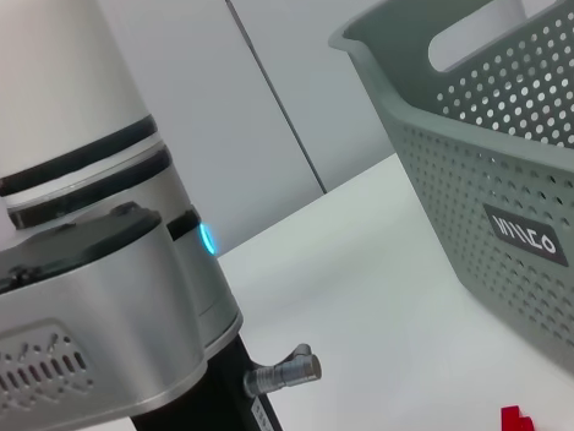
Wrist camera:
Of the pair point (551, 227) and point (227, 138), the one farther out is point (227, 138).
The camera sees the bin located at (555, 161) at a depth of 26.8 cm.
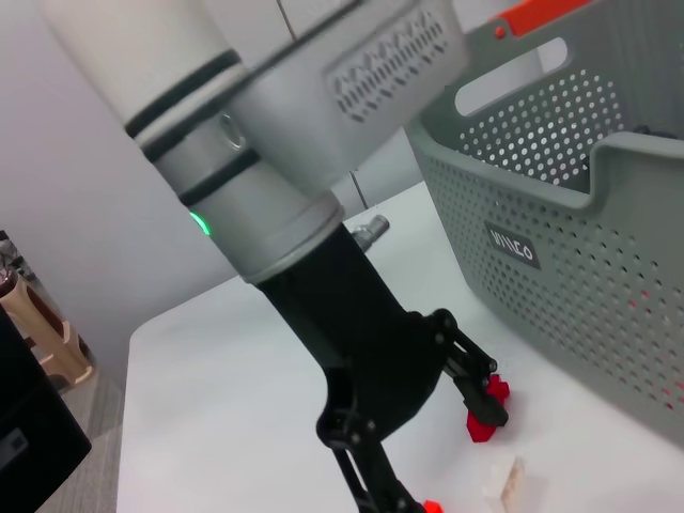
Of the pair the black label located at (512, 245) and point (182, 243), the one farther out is point (182, 243).
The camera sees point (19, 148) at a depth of 72.0 cm.
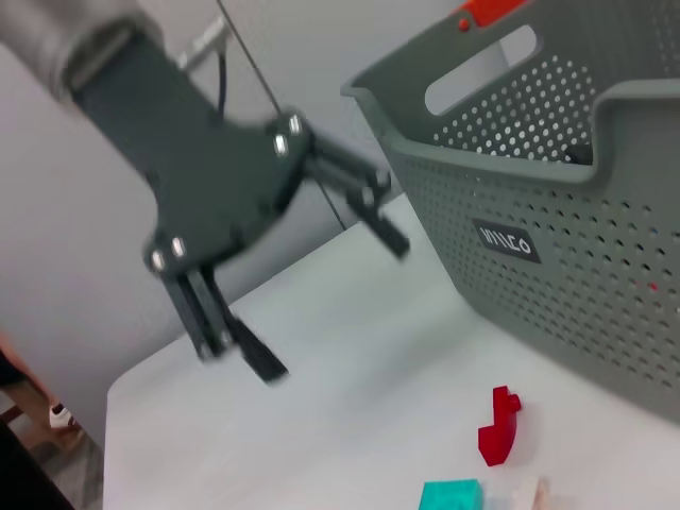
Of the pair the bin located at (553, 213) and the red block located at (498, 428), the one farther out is the red block.
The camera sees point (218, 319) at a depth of 31.8 cm.
